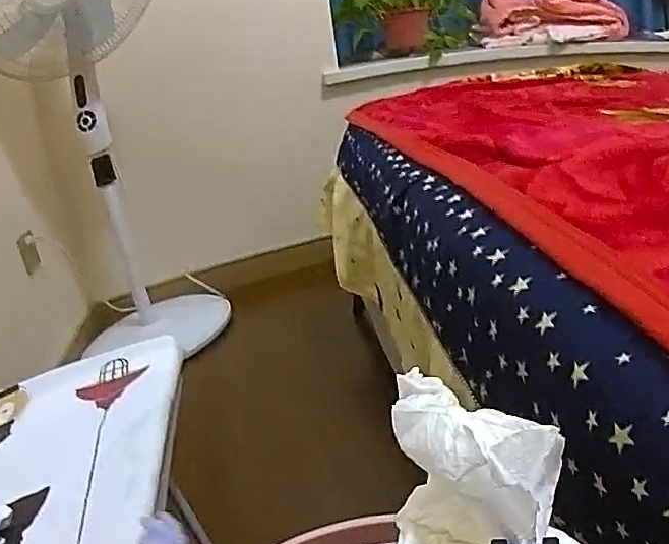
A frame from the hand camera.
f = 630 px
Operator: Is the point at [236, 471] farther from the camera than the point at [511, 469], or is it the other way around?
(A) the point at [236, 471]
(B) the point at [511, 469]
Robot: A
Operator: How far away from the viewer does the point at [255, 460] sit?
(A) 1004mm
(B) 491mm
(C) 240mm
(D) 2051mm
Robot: A
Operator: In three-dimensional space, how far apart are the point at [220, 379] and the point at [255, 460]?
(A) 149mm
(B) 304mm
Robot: B
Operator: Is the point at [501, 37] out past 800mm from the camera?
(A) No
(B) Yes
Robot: B
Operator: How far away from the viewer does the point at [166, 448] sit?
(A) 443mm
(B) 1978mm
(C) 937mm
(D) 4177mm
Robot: A
